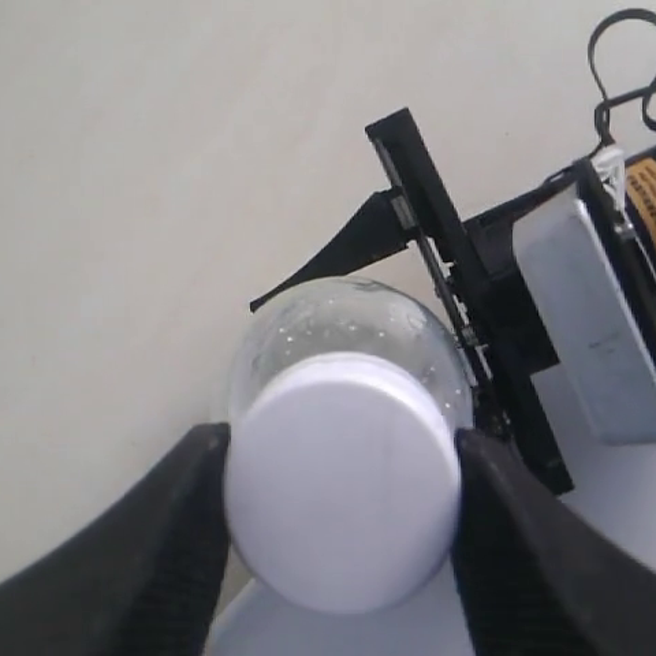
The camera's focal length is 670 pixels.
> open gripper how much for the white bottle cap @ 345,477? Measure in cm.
I'd put it at 3.6cm.
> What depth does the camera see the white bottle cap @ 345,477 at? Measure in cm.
About 10.1cm from the camera.
